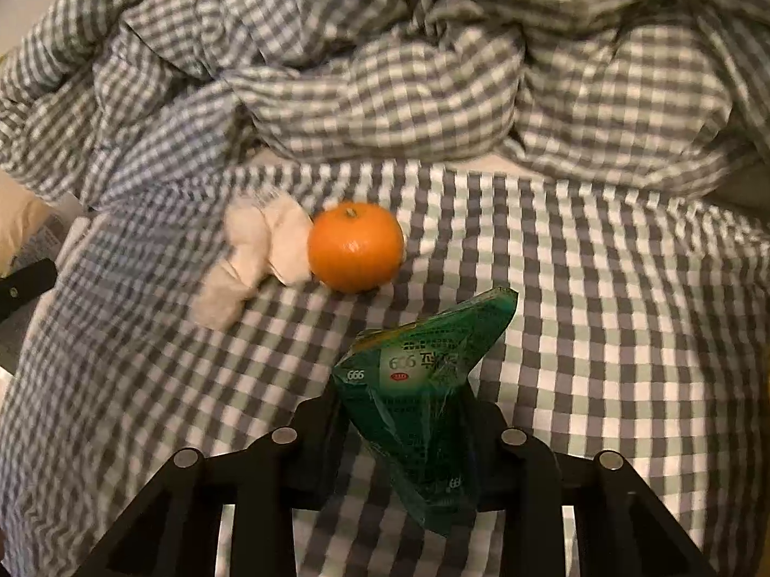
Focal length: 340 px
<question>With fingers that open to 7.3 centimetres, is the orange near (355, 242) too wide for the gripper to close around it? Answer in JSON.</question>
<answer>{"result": false}</answer>
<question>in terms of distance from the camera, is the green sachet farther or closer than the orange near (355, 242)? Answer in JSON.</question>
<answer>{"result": "closer"}</answer>
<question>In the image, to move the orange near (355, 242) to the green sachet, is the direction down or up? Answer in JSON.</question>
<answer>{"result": "down"}</answer>
